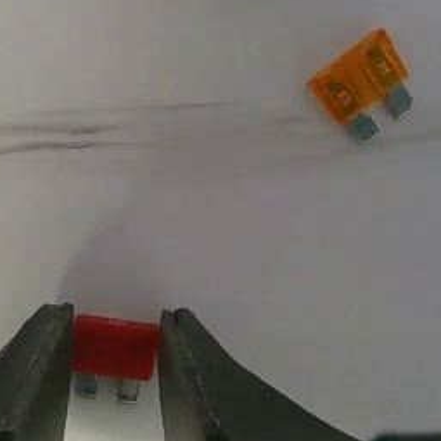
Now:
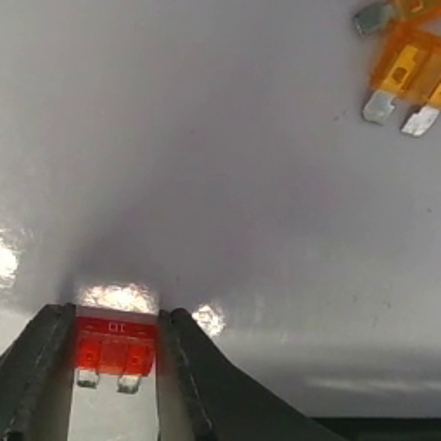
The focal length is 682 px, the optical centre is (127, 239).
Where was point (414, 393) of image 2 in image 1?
out of view
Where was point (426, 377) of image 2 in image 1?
out of view
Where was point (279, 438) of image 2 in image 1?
on the gripper
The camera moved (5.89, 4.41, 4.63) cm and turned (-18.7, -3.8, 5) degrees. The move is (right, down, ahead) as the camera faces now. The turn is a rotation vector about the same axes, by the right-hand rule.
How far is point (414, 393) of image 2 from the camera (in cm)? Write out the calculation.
Same point in image 1: out of view, so can't triangulate
Depth: about 16.0 cm
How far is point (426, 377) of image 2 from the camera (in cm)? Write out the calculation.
Same point in image 1: out of view, so can't triangulate
Depth: about 15.8 cm
